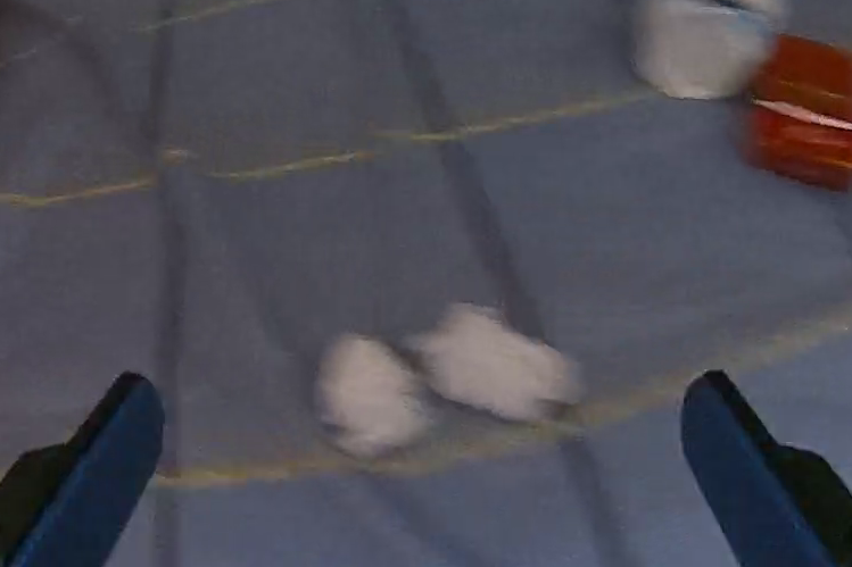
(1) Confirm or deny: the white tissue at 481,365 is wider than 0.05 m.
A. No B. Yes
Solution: A.
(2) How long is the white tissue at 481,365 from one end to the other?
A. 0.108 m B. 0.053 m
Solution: B.
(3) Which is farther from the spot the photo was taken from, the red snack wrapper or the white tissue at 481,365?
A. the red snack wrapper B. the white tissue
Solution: A.
